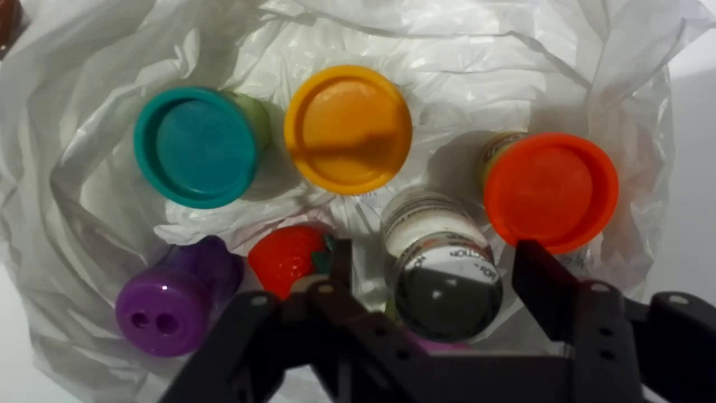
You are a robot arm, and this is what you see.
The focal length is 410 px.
How far from the camera would you say point (393, 313) is?
A: 18.1 inches
B: 38.7 inches
C: 8.4 inches
D: 83.0 inches
C: 8.4 inches
Order point (180, 23) and point (379, 243) by distance to the camera: which is closest?
A: point (180, 23)
B: point (379, 243)
A: point (180, 23)
Less than 20 inches from the camera: is that where point (467, 102) is?
A: Yes
B: No
A: Yes
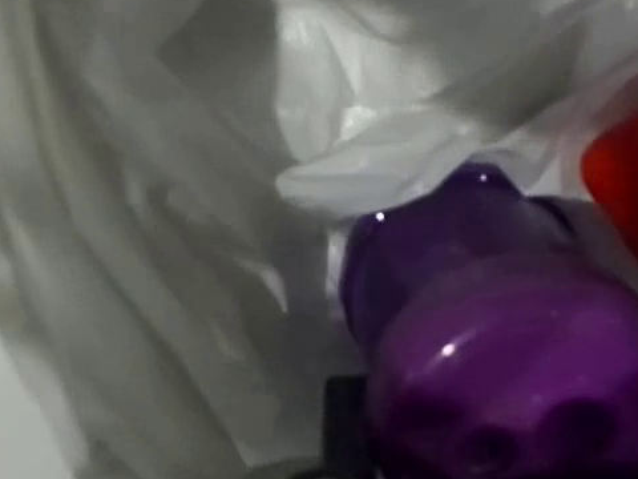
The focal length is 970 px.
How far from the camera would you say point (182, 68) is?
A: 6.5 inches
B: 3.5 inches
A: 6.5 inches
Order point (625, 57) and point (553, 281) by distance to the camera: which is closest?
A: point (553, 281)
B: point (625, 57)
A: point (553, 281)
Less than 10 inches from the camera: is that where point (577, 445) is?
A: No
B: Yes
B: Yes
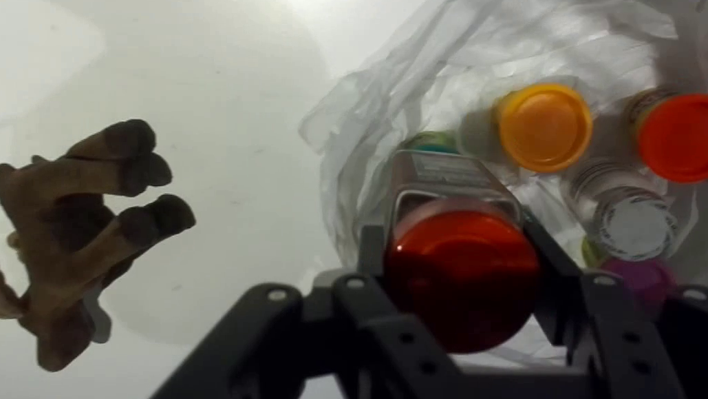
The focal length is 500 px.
How far from the camera would you say point (250, 384) is?
A: 7.8 inches
B: 16.6 inches
C: 35.1 inches
D: 3.7 inches
D: 3.7 inches
Order point (410, 391) and point (150, 162) by distance to the camera: which is closest?
A: point (150, 162)
B: point (410, 391)
B: point (410, 391)
Less than 7.6 inches from the camera: is that where point (7, 301) is?
A: No
B: Yes
A: No
